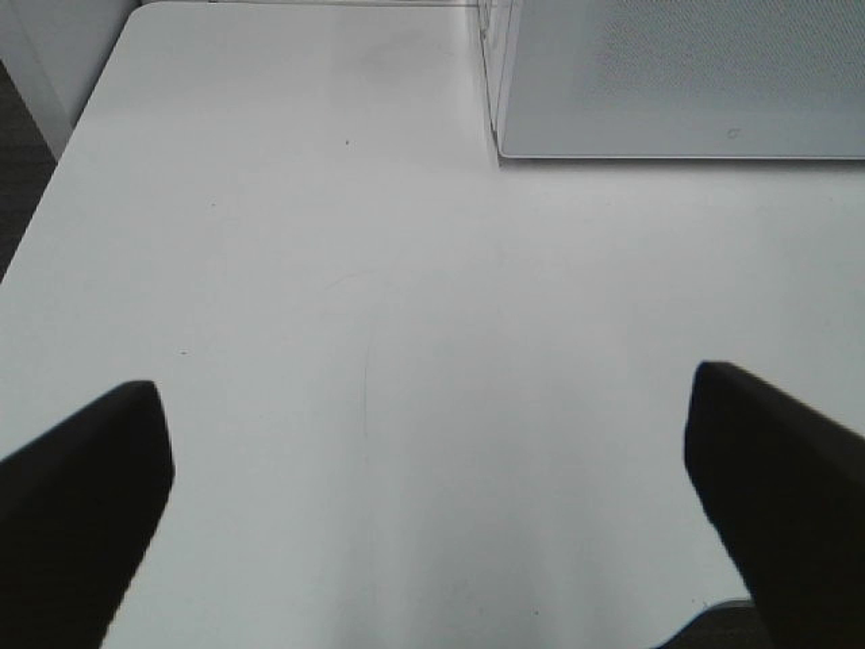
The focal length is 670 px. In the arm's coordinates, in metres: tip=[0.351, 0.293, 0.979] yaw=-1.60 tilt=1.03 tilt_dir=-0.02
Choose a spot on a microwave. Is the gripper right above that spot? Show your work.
Microwave: pixel (592, 77)
Spot straight below the gripper: below the picture
Gap right in the picture: about 0.117 m
Gap up in the picture: about 0.363 m
Picture right, in the arm's axes = (cos(yaw), sin(yaw)) = (cos(-1.60), sin(-1.60)) = (-0.029, -1.000)
Picture up, in the arm's axes = (-sin(yaw), cos(yaw)) = (1.000, -0.029)
Move = gap right * picture right + gap up * picture up = 0.117 * (-0.029, -1.000) + 0.363 * (1.000, -0.029) = (0.360, -0.128) m
Goal = tip + move = (0.351, 0.293) + (0.360, -0.128) = (0.711, 0.165) m
Distance to move = sqrt(0.360^2 + (-0.128)^2) = 0.382 m
Lined up (within 0.02 m)? 0.382 >= 0.02, so no
